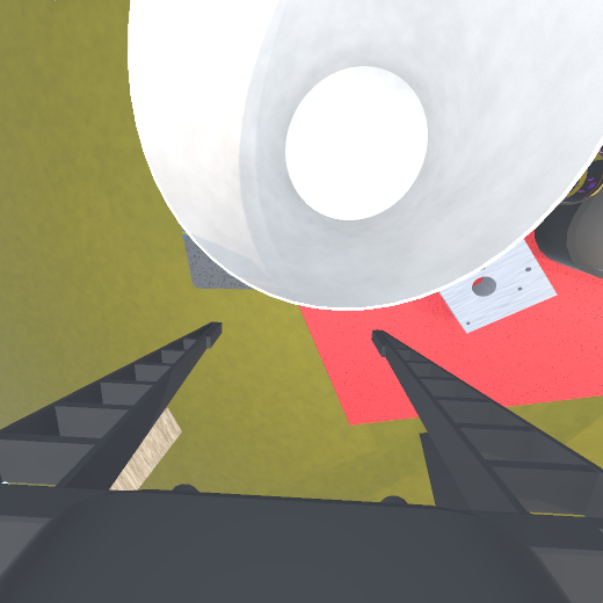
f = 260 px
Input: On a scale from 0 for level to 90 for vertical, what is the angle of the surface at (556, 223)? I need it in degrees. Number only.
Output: 90
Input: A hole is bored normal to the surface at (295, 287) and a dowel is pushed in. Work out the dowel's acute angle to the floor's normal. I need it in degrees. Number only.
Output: 86
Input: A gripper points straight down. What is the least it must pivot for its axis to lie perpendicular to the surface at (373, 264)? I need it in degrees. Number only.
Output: 82
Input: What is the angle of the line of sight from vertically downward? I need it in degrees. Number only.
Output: 26
